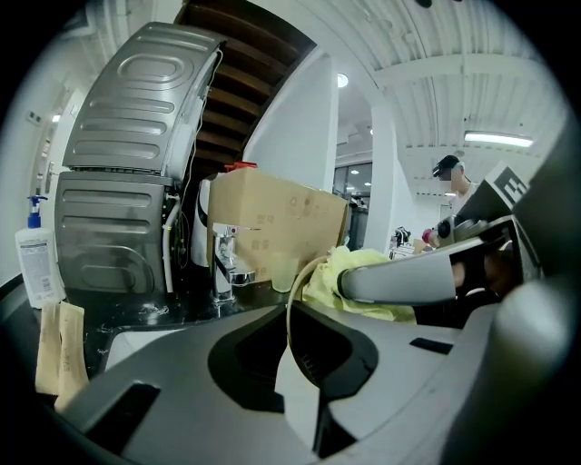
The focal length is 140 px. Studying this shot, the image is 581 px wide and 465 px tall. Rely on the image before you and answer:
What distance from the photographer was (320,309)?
9.0 centimetres

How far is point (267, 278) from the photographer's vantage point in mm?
427

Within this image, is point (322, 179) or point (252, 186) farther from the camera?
point (322, 179)

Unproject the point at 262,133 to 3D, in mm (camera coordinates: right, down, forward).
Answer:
(-356, -1257, 1532)

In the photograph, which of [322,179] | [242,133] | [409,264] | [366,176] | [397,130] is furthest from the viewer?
[366,176]

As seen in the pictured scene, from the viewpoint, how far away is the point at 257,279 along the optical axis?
0.408 m

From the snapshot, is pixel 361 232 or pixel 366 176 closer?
pixel 361 232

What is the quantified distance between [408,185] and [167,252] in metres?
5.453

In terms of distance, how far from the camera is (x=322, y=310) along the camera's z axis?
8.7 cm

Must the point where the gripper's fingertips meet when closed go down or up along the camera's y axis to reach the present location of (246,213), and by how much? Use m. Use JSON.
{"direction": "up", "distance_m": 0.099}

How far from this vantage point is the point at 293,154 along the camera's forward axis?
3.466 ft

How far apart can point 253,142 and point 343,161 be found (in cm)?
440.3

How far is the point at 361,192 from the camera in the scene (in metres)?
4.495

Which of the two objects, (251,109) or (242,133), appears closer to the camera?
(251,109)

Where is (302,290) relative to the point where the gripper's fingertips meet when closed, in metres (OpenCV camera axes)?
(0.004, 0.005, 0.019)

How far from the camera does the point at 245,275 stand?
7.40 inches

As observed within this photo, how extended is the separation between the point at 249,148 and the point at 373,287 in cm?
219.1

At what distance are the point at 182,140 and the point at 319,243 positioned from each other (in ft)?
2.340

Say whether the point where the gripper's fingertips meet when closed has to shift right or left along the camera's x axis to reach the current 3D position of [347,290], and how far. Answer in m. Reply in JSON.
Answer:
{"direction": "right", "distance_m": 0.032}

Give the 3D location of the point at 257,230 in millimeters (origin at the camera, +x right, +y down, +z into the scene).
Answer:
(-93, -3, 377)

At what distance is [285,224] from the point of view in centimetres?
43.4

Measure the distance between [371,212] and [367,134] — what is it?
12.474 ft

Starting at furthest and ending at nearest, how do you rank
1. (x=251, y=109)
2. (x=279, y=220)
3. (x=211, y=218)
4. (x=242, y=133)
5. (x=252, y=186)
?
(x=242, y=133)
(x=251, y=109)
(x=211, y=218)
(x=279, y=220)
(x=252, y=186)

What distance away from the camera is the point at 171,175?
0.437 meters

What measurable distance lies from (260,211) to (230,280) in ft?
0.752

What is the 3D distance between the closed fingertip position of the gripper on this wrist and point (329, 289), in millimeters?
27

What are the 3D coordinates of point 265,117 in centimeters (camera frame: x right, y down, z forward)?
(-31.0, -141.7, 140.3)
